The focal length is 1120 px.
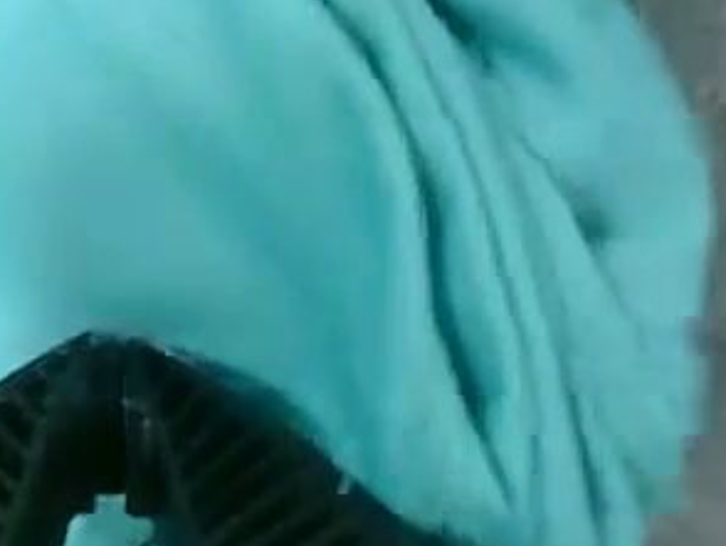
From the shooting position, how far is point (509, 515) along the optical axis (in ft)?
0.437

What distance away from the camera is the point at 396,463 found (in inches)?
5.22

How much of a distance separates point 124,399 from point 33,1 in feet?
0.153

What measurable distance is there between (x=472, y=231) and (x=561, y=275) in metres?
0.012

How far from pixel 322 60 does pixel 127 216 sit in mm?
29

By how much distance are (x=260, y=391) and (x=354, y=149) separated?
0.031 metres

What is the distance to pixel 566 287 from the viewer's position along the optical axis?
0.132 meters

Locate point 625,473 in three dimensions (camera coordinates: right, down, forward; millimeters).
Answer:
(30, 23, 138)

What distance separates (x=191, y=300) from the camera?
13.1cm

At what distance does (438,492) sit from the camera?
13.3 cm

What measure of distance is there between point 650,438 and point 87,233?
7.0 centimetres

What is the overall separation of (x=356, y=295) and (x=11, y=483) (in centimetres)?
4.5

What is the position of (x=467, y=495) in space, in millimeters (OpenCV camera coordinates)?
(12, 25, 132)

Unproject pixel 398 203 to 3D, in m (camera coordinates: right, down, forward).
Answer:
(0.004, -0.008, 0.124)

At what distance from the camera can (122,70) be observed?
12.5 centimetres

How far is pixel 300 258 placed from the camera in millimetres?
130

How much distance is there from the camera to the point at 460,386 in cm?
13.4

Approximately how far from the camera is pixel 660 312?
0.443ft
